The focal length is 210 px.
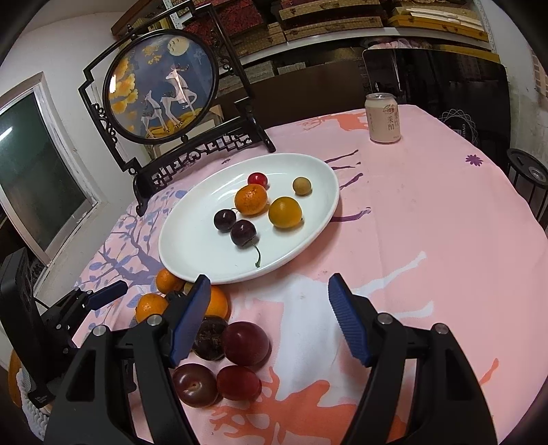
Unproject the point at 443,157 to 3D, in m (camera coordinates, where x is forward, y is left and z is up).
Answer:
(0.240, -0.273, 0.106)

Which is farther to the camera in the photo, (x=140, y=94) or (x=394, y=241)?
(x=140, y=94)

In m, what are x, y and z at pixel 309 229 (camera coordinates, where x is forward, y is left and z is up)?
(0.230, -0.043, -0.006)

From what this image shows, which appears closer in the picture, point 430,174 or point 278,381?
point 278,381

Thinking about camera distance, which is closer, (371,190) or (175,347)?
(175,347)

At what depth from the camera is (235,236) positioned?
23.9 centimetres

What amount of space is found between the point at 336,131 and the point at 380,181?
0.232m

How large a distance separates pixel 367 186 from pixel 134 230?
494 millimetres

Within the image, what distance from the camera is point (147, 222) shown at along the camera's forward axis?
0.423 meters

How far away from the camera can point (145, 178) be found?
501 mm

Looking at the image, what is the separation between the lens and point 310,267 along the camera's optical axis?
0.667 feet

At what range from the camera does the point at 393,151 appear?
0.301 metres

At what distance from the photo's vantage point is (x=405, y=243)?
0.176 m

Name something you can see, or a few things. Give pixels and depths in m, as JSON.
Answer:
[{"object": "white plate", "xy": [191, 253], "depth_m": 0.267}, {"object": "black stand", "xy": [164, 92], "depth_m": 0.387}, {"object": "drink can", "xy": [383, 117], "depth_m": 0.297}]

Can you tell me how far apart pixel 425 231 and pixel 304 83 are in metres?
1.049

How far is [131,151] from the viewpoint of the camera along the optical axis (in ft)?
3.970

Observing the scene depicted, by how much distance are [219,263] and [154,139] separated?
0.398 m

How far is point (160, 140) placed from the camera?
1.464 feet
